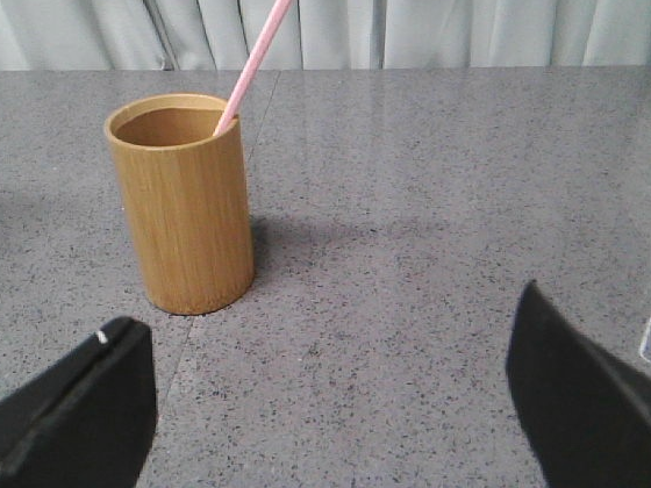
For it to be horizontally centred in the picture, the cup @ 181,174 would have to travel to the right.
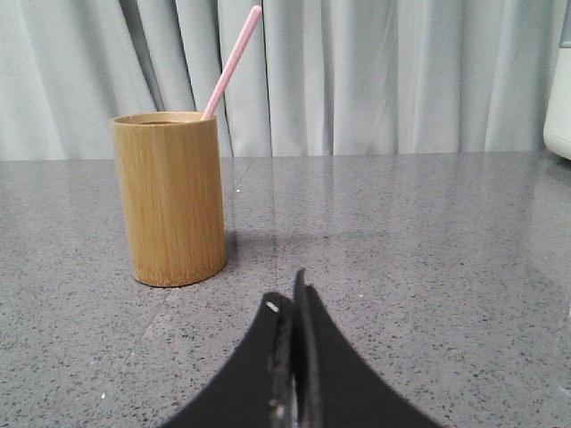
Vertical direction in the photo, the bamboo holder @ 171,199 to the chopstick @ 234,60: up.
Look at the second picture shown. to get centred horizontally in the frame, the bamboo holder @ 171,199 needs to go right.
